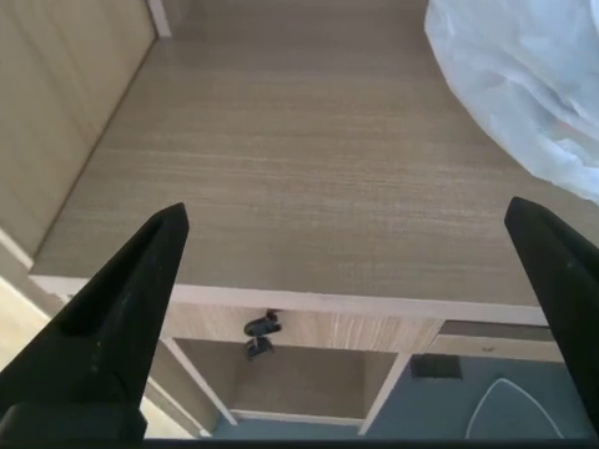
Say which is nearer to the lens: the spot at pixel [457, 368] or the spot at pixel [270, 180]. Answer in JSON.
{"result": "spot at pixel [270, 180]"}
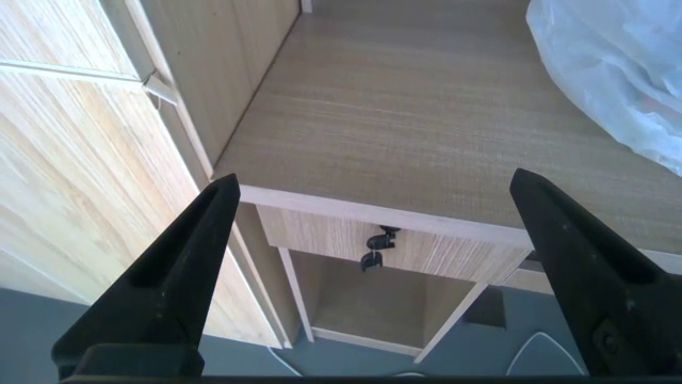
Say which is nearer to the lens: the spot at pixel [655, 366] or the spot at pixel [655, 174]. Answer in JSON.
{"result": "spot at pixel [655, 366]"}
